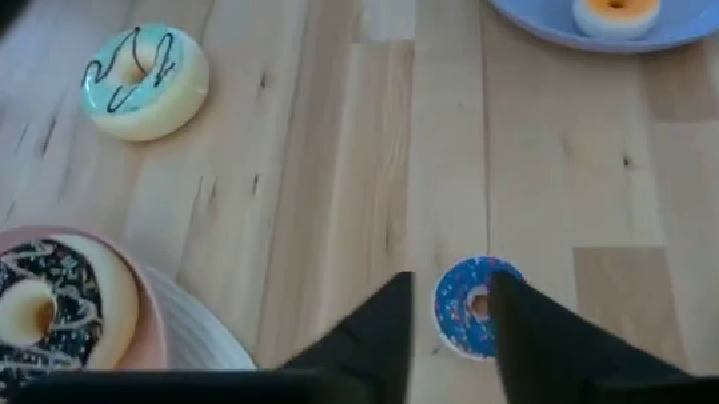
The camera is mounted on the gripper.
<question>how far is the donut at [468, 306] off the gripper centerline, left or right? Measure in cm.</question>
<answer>1.5 centimetres to the right or so.</answer>
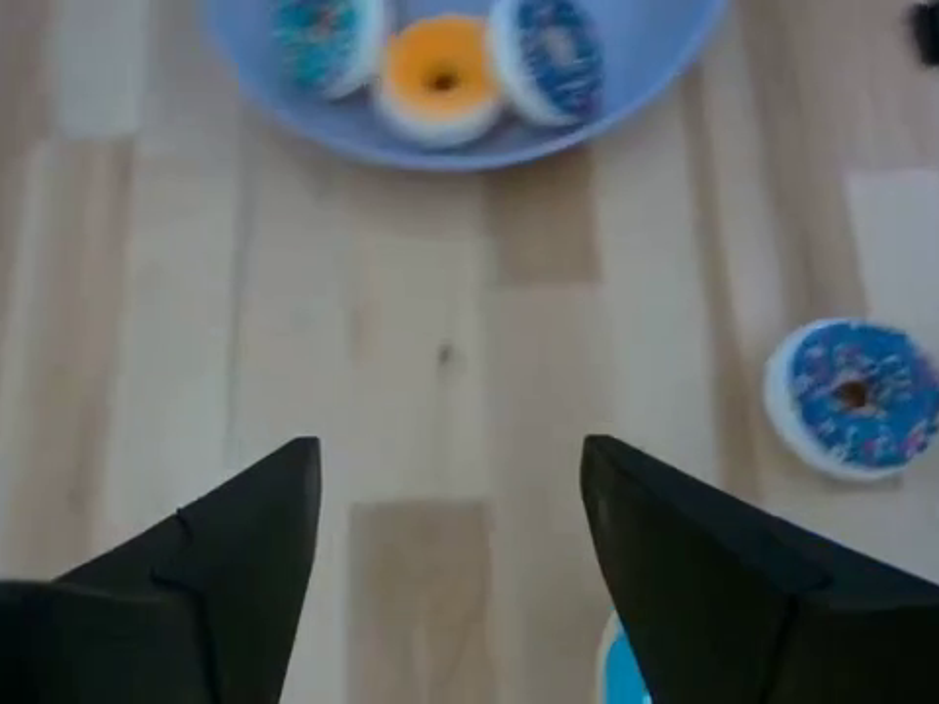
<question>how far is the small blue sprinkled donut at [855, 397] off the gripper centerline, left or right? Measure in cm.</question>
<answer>12.5 centimetres to the right or so.</answer>
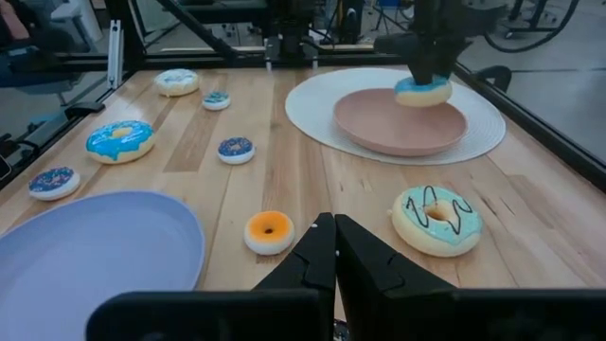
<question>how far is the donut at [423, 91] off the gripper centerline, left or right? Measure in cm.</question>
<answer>15.7 centimetres to the right or so.</answer>
